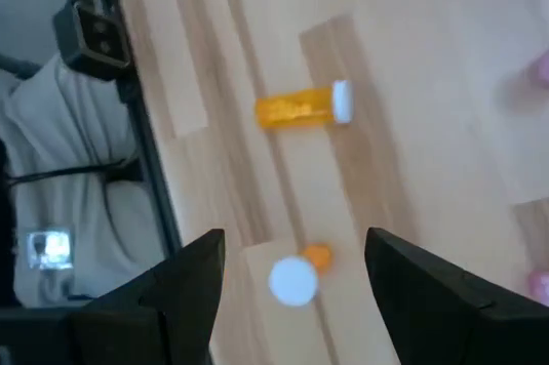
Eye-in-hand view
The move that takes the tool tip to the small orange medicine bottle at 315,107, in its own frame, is 0.022 m to the right, 0.028 m up and 0.127 m forward.
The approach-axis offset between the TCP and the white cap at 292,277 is 0.055 m.
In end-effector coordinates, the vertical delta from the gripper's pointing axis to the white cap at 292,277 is 0.054 m down.
